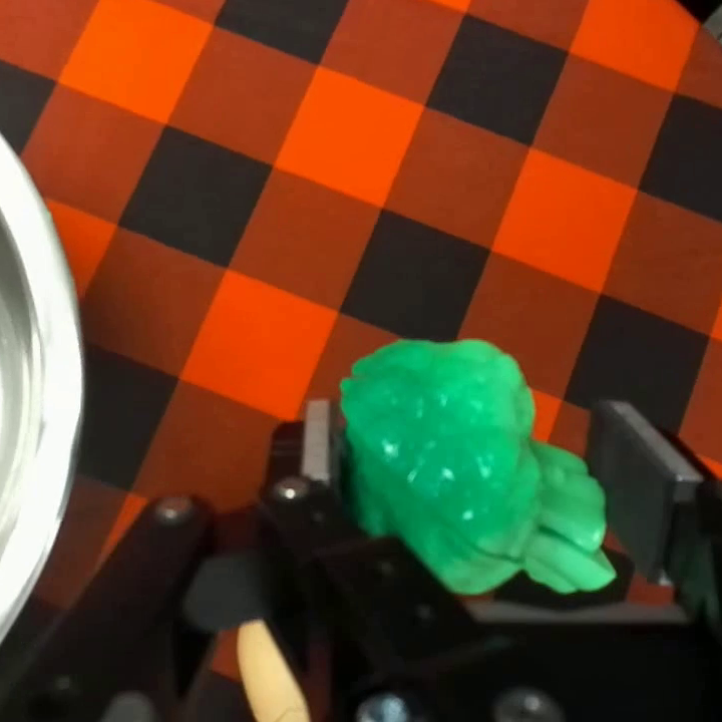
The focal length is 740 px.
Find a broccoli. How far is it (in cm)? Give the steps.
Location: (441, 451)
Edge pixels: (463, 340), (485, 592)
Size in the image = sqrt((485 - 463)^2 + (592 - 340)^2) = 253 px
Physical size ≈ 5.0 cm
Depth = focal length * physical size / size in the image = 740 * 5.0 / 253 = 14.6 cm
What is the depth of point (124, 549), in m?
0.107
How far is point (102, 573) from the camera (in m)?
0.102
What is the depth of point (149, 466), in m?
0.242
